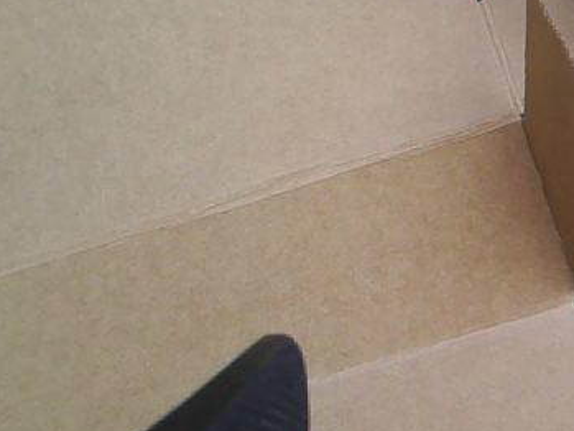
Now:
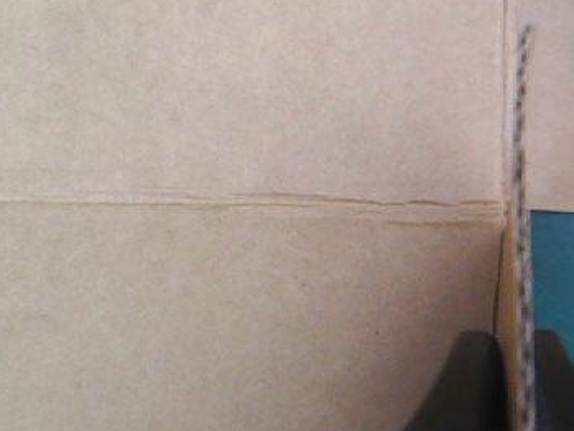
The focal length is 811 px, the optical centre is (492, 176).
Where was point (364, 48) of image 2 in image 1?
[436, 69]
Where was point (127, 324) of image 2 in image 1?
[364, 228]
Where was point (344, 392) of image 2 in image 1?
[479, 221]
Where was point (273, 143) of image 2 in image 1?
[407, 124]
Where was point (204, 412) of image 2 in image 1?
[415, 253]
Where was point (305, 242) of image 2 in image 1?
[437, 161]
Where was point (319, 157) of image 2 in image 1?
[431, 122]
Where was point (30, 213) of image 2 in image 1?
[298, 195]
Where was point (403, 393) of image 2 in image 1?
[507, 210]
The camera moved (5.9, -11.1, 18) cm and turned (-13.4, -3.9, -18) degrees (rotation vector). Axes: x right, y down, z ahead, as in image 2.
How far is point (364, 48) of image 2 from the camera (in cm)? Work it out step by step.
Same point in image 1: (436, 69)
Lens distortion: small
Corrected for the turn = (436, 69) rotated by (13.4, 3.9, 18) degrees = (558, -135)
Disparity in x = 558 − 364 = 194 px
Pixels from centre = 558 − 492 = 66 px
Depth = (focal length × move right − pixels from centre × move ahead) ÷ disparity = (811 × 5.9 − 66 × 18) ÷ 194 = (4784.9 − 1188) ÷ 194 = 3596.9 ÷ 194 = 18.5 cm
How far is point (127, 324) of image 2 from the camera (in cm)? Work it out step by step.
Same point in image 1: (364, 228)
Lens distortion: small
Corrected for the turn = (364, 228) rotated by (13.4, 3.9, 18) degrees = (438, 6)
Disparity in y = 6 − 324 = -318 px
Pixels from centre = 6 − 176 = -170 px
Depth = (focal length × move down − pixels from centre × move ahead) ÷ disparity = (811 × (-11.1) − (-170) × 18) ÷ (-318) = (-9002.1 − (-3060)) ÷ (-318) = -5942.1 ÷ (-318) = 18.7 cm
